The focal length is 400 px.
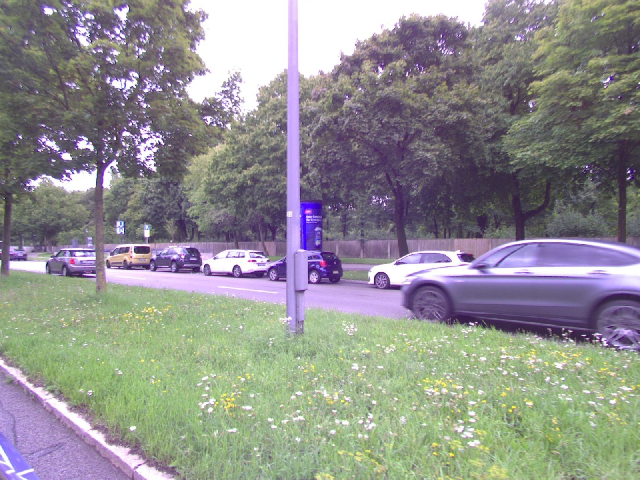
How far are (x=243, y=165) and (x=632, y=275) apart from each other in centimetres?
2433

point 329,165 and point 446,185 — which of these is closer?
point 329,165

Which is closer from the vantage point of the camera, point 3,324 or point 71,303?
point 3,324

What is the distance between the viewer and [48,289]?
12001mm

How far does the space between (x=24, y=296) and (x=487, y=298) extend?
10.8 m

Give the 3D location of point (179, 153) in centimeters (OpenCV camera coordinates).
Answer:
(-284, -171, 795)

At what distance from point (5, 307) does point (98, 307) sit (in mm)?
2051

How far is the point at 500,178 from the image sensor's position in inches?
779

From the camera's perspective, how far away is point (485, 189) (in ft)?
62.5

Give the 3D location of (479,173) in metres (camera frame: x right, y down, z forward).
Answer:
(7.51, -3.08, 19.07)

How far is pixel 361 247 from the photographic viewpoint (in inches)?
1601

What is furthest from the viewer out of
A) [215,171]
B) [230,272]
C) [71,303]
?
[215,171]

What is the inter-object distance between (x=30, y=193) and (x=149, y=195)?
5416cm

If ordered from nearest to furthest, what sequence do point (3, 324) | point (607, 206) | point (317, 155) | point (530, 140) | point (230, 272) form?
point (3, 324) → point (530, 140) → point (317, 155) → point (230, 272) → point (607, 206)

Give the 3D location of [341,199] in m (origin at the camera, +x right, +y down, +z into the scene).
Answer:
(1.53, -2.94, 29.54)

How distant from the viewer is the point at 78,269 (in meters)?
17.9

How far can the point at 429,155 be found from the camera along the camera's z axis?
14040 mm

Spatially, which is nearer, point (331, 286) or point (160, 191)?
point (331, 286)

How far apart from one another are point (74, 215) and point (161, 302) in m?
69.2

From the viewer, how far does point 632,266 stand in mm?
5638

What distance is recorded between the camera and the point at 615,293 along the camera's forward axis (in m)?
5.68

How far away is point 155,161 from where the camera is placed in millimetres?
8934

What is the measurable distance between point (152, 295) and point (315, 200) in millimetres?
17998
